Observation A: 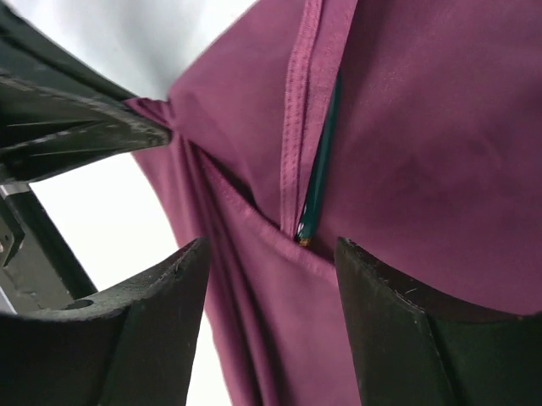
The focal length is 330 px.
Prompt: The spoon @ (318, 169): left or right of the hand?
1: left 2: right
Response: 2

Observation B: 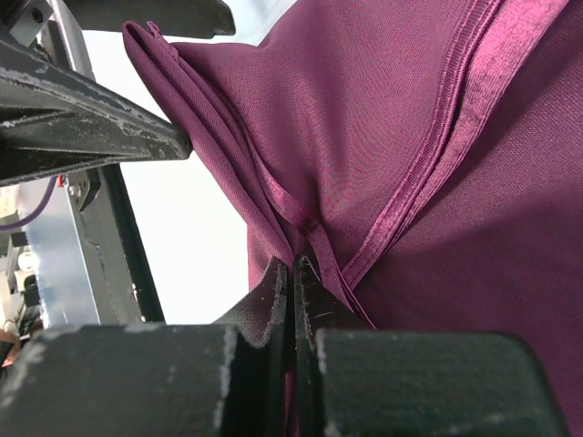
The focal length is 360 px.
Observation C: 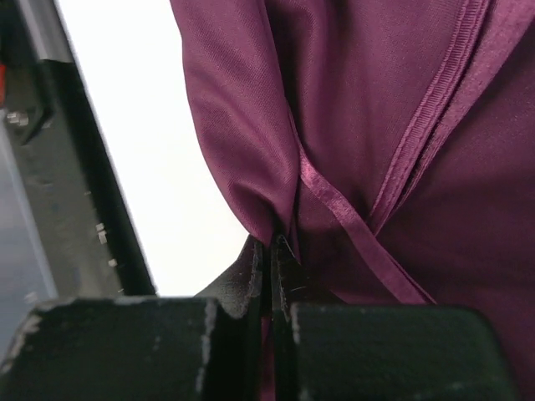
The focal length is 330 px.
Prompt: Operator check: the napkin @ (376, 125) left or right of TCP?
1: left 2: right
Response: 2

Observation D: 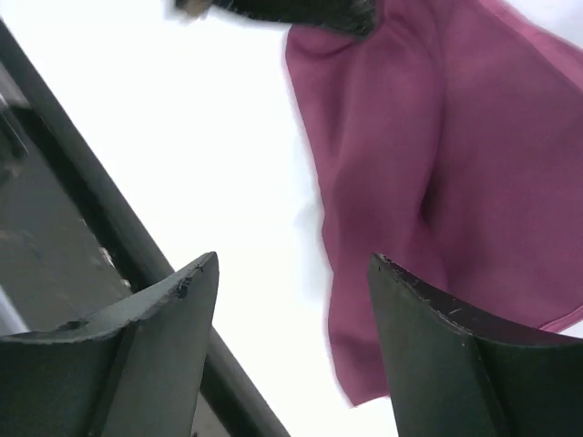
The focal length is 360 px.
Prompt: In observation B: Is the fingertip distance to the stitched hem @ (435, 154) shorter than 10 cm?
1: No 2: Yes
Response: 2

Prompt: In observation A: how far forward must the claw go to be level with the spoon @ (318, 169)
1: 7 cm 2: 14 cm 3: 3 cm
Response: 3

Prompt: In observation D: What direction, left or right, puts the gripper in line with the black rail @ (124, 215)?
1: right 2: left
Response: 2

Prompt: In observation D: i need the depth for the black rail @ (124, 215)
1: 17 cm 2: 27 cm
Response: 2

